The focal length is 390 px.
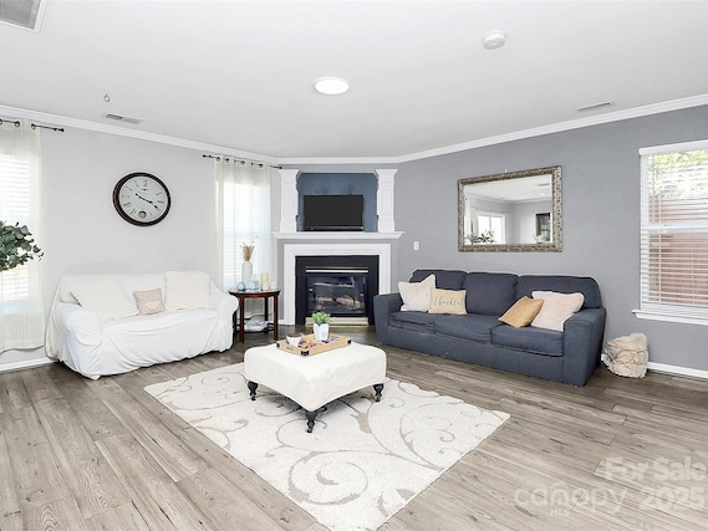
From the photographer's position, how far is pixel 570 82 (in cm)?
319

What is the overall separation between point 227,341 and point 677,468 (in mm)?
3815

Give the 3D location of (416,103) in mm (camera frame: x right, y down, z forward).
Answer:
(569, -1498, 3620)

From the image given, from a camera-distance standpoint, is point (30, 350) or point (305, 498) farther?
point (30, 350)

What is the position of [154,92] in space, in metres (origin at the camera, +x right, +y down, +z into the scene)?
(-1.70, -1.48, 3.23)

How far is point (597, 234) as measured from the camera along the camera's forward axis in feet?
13.5

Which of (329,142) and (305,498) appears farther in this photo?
(329,142)

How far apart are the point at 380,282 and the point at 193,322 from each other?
2741 millimetres

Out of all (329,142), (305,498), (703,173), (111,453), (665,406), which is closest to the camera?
(305,498)

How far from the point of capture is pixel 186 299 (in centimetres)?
424

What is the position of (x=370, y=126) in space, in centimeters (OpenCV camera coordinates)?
(17, -152, 425)

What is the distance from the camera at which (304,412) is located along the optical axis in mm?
2751

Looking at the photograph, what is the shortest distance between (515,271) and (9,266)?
5.07m

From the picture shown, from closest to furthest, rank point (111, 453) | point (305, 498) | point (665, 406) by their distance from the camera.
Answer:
1. point (305, 498)
2. point (111, 453)
3. point (665, 406)

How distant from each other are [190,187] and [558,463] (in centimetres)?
466

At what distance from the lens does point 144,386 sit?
126 inches

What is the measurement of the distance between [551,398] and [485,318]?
3.85 ft

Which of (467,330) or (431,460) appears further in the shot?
(467,330)

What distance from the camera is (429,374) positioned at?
3.63 m

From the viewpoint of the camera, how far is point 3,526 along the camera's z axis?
1.58m

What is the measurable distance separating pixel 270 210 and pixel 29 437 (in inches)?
152

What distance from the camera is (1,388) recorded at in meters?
3.11

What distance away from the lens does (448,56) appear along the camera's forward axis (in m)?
2.72
